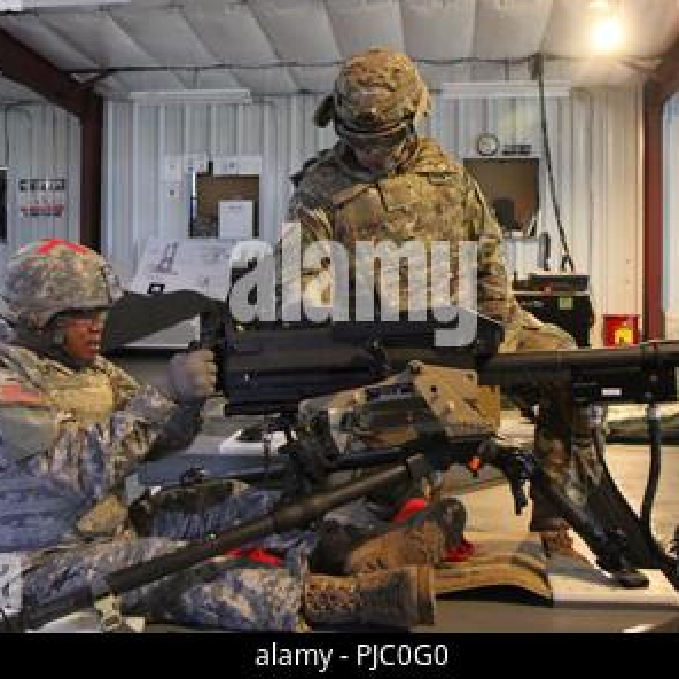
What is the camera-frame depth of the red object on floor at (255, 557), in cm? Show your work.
Edge pixels: (230, 551), (283, 563)
Real size across the view ≈ 12.5 cm
Size in the image = √((283 - 230)² + (563 - 551)²) = 54 px
Focal length ≈ 830 px
Depth = focal length × real size / size in the image = 830 × 12.5 / 54 = 192.1 cm
